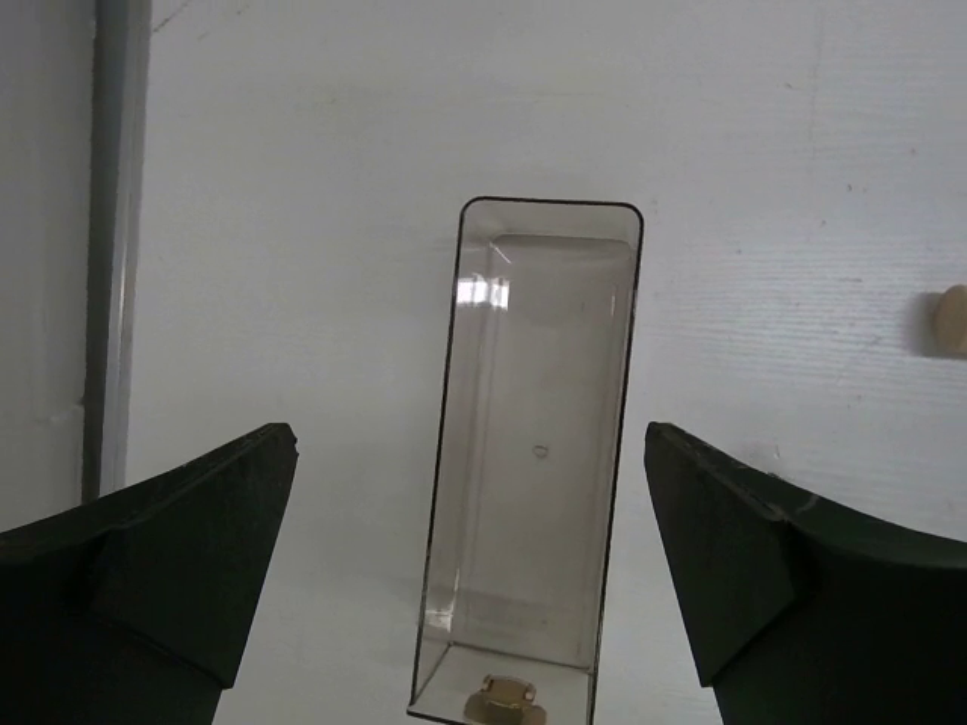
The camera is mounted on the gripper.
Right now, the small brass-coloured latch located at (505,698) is 0.18 metres from the gripper tips.
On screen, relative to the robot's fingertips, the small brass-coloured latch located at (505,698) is lower.
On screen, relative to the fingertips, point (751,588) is lower.
